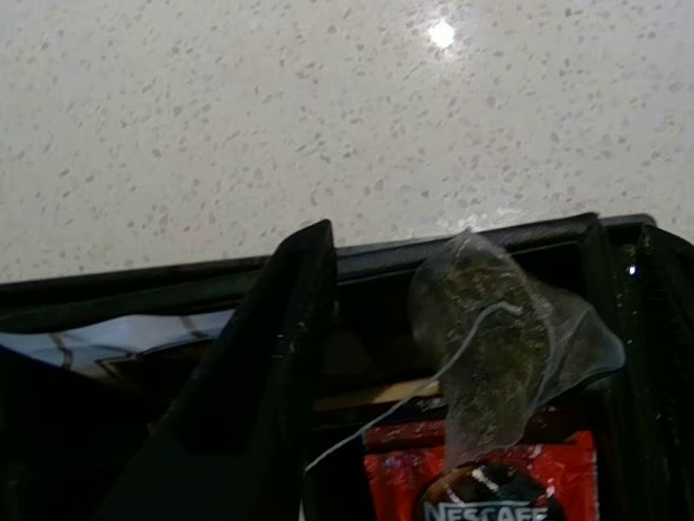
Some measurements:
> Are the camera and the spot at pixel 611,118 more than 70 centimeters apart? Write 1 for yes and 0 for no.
0
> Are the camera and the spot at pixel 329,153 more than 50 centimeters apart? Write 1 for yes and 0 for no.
0
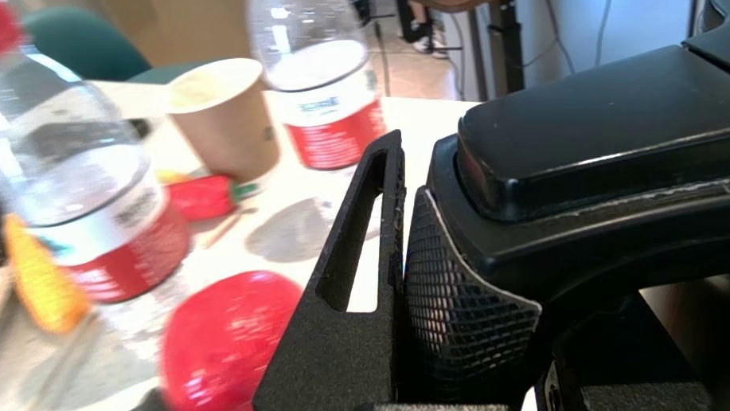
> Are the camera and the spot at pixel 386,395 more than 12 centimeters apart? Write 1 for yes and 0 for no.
0
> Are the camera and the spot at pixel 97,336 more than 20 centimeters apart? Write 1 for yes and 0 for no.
1
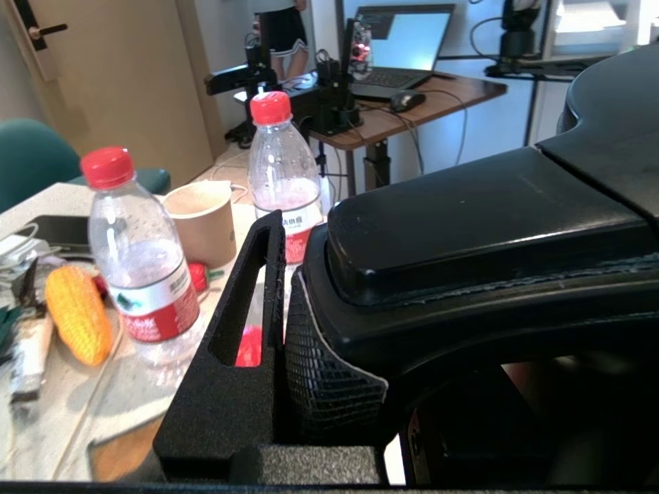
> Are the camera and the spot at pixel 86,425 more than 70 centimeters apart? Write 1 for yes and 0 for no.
0
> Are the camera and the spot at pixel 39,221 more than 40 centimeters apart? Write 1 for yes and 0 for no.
1
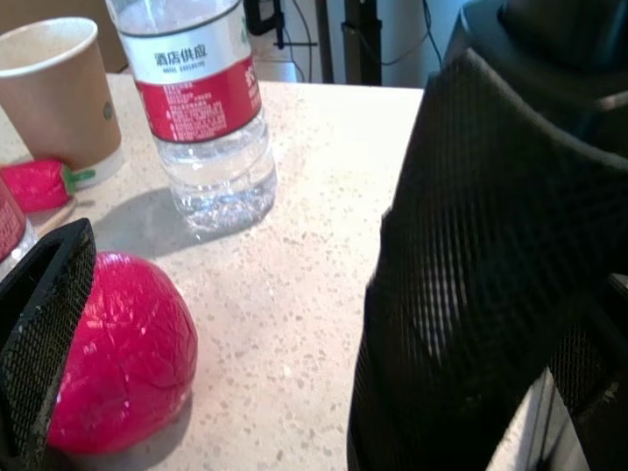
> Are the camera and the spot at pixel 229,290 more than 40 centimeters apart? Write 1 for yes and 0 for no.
0
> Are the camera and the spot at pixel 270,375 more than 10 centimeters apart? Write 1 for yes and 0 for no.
1
